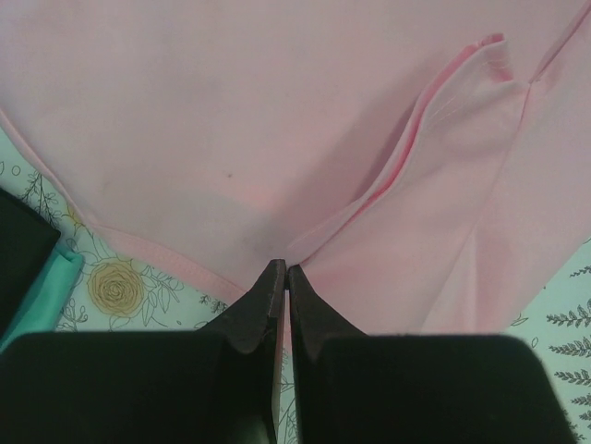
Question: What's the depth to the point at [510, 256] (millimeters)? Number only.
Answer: 200

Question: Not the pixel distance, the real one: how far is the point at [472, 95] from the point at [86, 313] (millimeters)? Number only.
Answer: 269

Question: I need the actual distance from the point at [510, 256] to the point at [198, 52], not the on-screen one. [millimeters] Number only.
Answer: 210

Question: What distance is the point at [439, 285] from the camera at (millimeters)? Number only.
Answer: 201

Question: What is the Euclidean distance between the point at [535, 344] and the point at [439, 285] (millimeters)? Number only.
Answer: 79

